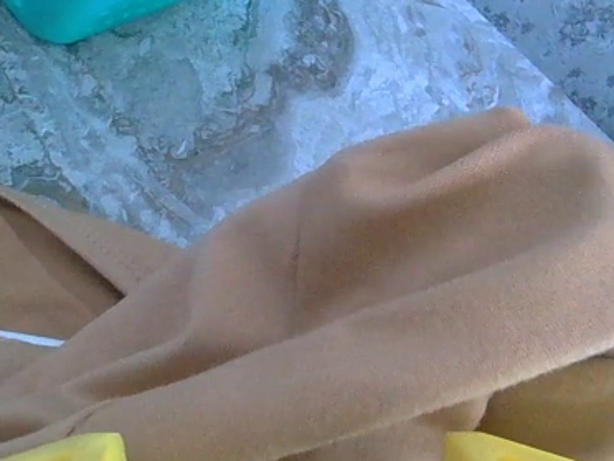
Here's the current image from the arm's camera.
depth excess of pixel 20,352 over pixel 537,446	88 millimeters
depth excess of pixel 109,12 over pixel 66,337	44 millimeters
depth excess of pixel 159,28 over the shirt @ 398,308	227 millimeters
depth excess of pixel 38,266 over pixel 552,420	123 millimeters
